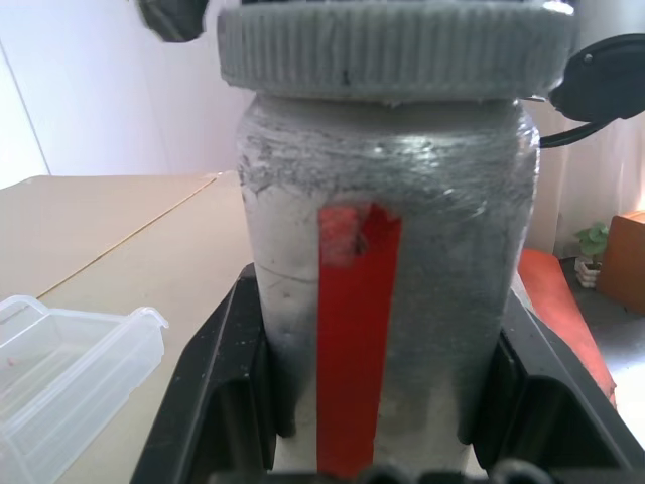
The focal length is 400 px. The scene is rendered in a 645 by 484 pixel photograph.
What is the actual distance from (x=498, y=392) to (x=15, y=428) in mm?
195

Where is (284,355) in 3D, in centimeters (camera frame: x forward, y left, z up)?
(6.2, 0.6, -1.8)

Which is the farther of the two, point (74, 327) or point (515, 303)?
point (74, 327)

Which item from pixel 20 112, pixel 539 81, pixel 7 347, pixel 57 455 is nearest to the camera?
pixel 539 81

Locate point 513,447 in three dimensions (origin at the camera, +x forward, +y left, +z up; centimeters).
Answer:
(6.2, -3.0, -3.2)

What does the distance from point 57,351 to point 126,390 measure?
0.225 ft

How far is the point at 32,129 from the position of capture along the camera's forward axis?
742mm

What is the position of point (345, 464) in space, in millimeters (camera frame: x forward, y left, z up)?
(68, -4, -38)

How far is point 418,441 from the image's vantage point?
0.07 metres

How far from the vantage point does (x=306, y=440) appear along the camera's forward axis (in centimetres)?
6.8

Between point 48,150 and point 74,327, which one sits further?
point 48,150

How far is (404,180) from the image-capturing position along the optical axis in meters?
0.05

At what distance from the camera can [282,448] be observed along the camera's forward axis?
0.07m

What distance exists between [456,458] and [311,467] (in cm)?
2.6

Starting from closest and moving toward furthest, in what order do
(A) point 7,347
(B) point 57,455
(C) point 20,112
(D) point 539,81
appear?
(D) point 539,81, (B) point 57,455, (A) point 7,347, (C) point 20,112

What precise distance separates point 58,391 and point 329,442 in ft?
0.57

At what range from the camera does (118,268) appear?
367 millimetres

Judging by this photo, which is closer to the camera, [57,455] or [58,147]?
[57,455]

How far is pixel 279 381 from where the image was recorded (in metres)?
0.07

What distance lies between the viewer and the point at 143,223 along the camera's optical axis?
471 millimetres

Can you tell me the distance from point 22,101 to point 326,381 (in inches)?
35.86

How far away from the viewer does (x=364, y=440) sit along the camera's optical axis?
6.5 centimetres
